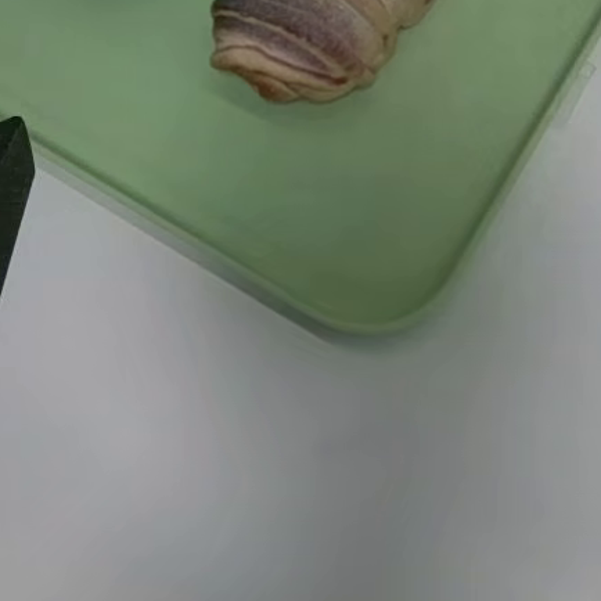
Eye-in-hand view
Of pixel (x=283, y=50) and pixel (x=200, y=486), pixel (x=200, y=486) is lower.
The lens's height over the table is 12.2 inches.
